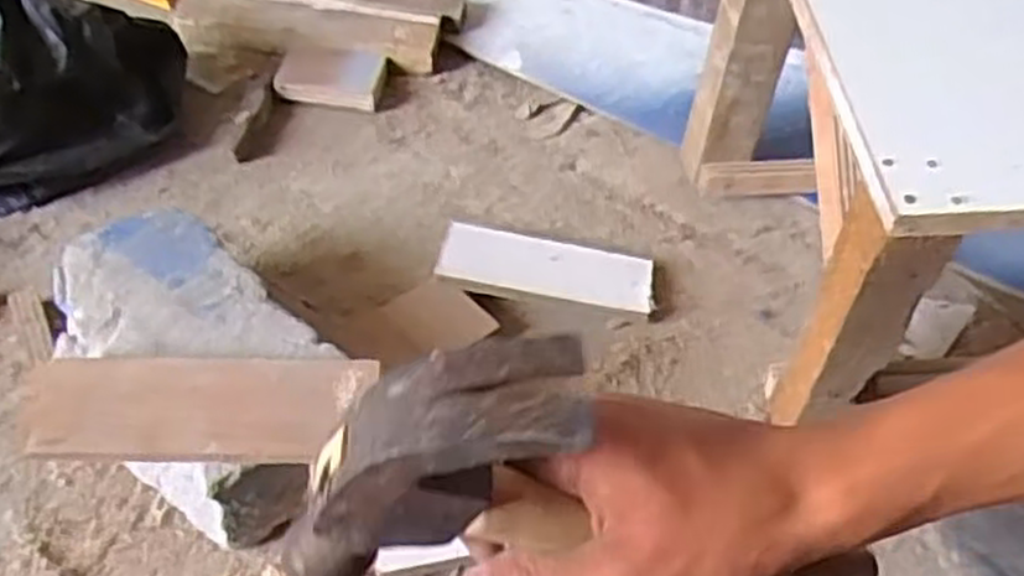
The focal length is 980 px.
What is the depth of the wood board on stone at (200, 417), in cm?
50.9
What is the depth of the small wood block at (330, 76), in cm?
78.5
